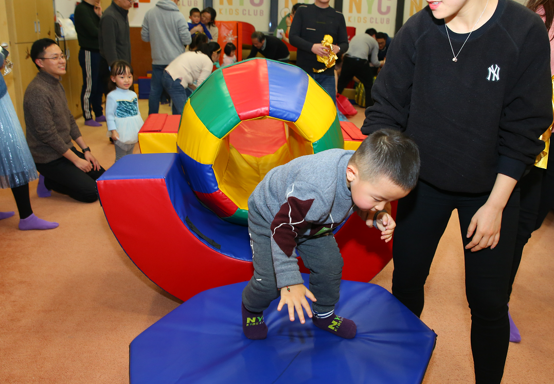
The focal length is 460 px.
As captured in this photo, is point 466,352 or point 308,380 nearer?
point 308,380

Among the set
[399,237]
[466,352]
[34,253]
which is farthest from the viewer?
[34,253]

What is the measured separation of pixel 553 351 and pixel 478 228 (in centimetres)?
122

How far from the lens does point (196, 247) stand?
206 centimetres

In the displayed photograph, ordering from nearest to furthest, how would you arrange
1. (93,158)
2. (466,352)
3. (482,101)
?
(482,101) → (466,352) → (93,158)

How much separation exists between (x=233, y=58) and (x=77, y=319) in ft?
20.8

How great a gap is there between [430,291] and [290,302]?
1422mm

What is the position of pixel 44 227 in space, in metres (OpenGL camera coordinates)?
(-1.58, -0.24, -3.15)

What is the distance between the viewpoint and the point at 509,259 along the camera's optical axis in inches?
53.8

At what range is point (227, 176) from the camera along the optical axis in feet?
9.82

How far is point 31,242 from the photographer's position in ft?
9.71

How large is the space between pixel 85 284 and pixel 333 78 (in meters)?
2.46

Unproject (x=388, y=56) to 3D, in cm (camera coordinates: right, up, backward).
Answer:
(35, 42, -140)

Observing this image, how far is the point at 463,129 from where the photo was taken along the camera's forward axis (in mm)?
1266

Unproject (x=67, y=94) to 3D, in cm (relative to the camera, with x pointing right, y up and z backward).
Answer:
(-260, 121, -566)

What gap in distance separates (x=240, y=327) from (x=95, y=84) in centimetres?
517

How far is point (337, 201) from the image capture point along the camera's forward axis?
1509 millimetres

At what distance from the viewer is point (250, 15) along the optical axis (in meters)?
10.3

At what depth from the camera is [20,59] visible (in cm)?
447

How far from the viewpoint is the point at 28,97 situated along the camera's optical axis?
3.20m

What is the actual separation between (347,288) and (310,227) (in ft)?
1.87

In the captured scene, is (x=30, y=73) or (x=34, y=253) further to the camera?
(x=30, y=73)

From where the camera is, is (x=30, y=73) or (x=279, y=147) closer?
(x=279, y=147)
